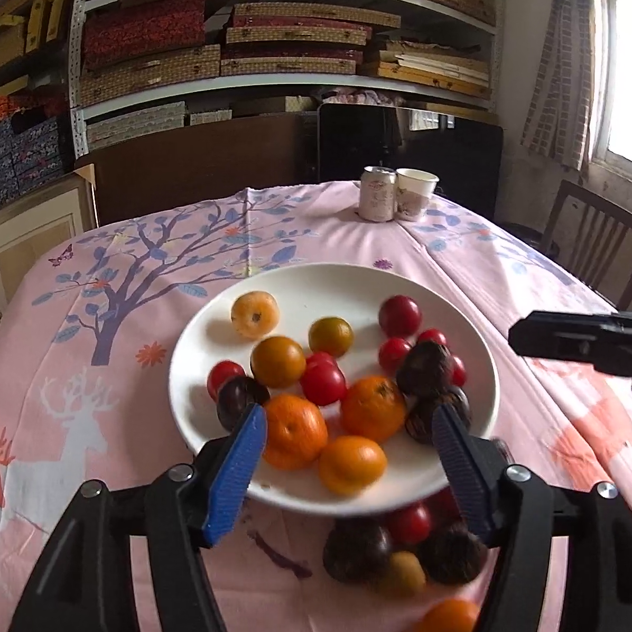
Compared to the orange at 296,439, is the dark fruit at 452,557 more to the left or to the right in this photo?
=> right
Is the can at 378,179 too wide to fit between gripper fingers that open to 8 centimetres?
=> Nope
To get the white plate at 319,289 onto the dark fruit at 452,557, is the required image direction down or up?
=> down
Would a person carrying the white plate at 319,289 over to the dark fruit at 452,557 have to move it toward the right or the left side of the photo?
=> right
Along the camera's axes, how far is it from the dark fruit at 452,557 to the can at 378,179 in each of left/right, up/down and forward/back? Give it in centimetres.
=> left: 0.8; up: 37.4; forward: 35.9
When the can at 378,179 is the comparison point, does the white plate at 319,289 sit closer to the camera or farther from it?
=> closer
